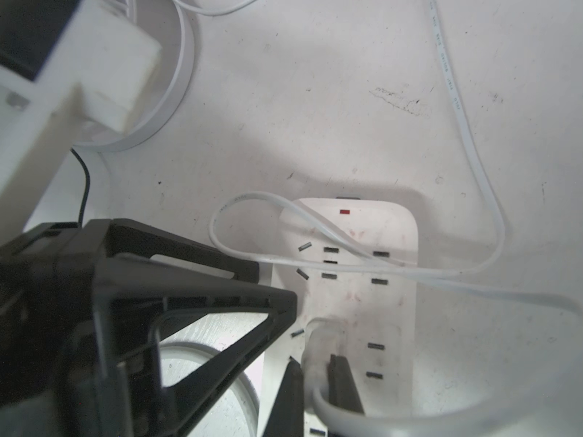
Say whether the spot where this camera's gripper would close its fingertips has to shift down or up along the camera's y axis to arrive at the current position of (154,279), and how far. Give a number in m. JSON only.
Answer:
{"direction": "up", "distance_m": 0.034}

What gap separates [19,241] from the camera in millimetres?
75

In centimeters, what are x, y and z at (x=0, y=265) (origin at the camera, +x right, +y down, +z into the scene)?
(-7.6, 1.2, 6.2)

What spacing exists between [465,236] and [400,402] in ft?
0.310

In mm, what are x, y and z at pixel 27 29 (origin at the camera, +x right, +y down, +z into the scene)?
(-75, -50, 69)

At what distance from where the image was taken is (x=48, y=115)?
0.228 feet

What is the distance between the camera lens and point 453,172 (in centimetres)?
15.5

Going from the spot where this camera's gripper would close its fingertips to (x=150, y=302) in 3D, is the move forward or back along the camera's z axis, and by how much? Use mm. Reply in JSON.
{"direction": "back", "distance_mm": 18}

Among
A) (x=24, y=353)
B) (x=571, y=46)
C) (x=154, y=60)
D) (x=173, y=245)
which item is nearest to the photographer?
(x=24, y=353)

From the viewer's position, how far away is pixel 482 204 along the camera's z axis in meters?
0.150

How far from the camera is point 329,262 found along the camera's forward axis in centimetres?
13.5

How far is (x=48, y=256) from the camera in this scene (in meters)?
0.068

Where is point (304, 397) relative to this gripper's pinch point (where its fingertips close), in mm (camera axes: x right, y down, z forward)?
(1, 0, -17)

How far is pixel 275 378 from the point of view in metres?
0.140

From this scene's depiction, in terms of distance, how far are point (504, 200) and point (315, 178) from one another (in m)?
0.112

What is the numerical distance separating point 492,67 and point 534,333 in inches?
5.92

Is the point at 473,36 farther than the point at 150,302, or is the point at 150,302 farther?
the point at 473,36

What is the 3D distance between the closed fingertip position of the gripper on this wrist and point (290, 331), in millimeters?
44

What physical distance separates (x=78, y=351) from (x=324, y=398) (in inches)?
2.72

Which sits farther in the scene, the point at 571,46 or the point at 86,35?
the point at 571,46

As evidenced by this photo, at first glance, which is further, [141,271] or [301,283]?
[301,283]

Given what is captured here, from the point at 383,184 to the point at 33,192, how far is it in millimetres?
166

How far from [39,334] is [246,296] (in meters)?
0.063

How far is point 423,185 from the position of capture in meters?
0.156

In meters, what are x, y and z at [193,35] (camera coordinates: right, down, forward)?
(-0.080, -0.138, 0.199)

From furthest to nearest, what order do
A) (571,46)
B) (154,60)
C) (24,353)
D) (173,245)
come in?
(571,46)
(173,245)
(154,60)
(24,353)

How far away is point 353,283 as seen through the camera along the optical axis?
0.130 meters
